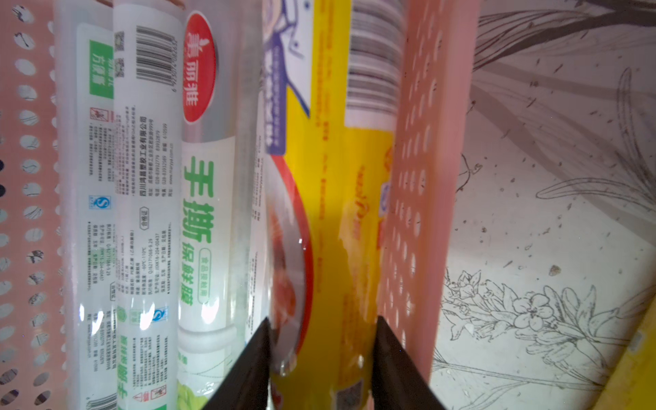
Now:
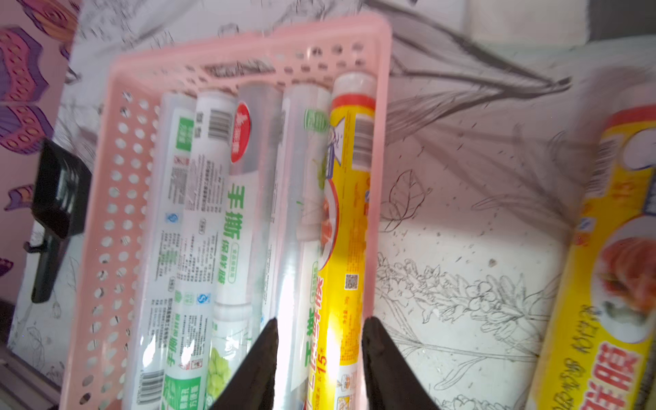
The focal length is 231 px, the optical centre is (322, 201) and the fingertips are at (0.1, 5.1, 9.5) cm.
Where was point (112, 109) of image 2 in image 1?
out of view
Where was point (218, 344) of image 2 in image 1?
[189, 380]
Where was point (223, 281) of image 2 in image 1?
[190, 301]
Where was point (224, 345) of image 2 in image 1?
[199, 382]
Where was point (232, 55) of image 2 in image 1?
out of view
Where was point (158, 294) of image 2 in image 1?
[95, 307]
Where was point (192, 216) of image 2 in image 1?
[127, 203]
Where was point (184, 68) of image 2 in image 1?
out of view
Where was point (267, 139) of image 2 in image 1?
[243, 83]
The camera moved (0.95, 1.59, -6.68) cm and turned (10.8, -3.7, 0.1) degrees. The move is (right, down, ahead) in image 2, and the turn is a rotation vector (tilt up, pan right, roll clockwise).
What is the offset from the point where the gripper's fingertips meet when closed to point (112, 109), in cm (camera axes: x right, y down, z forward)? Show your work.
Same point in image 1: out of view, so can't triangulate
Depth by eye ~ 21.5 cm
Right of the camera ~ -19.6 cm
Down from the camera ~ -8.0 cm
From the fingertips = (right, down, depth) - fingertips = (-19.6, -8.0, 21.5) - (0.1, 5.1, 9.5) = (-19.7, -13.1, 12.0) cm
Is that point where the fingertips would close? no
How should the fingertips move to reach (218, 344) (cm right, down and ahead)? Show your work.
Same point in image 1: (189, 380)
Lens distortion: small
Corrected for the turn = (189, 380) rotated by (-10.8, 3.7, -0.1) degrees = (186, 453)
Disparity in y = 453 - 344 = 109 px
Pixels from centre = 453 - 201 = 252 px
Depth = (focal length * move down - pixels from centre * move ahead) / disparity = (231 * 1.59 - 252 * (-6.68)) / 109 = (367.29 - (-1683.36)) / 109 = 2050.65 / 109 = 18.8 cm
Right of the camera ~ -8.5 cm
Down from the camera ~ 10.9 cm
From the fingertips = (right, down, depth) - fingertips = (-8.5, 10.9, 18.8) - (0.1, 5.1, 9.5) = (-8.6, 5.8, 9.3) cm
Is that point where the fingertips would close? no
